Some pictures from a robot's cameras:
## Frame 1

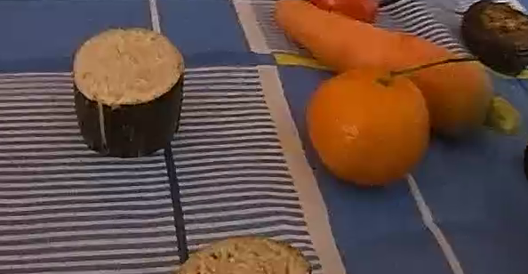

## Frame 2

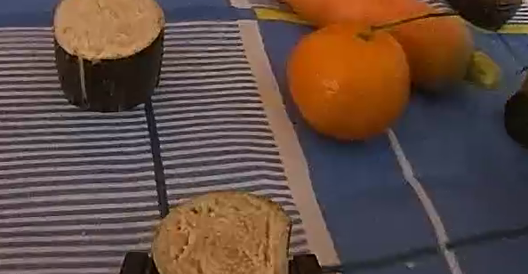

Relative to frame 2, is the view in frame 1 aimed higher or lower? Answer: higher
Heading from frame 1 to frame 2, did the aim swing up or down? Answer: down
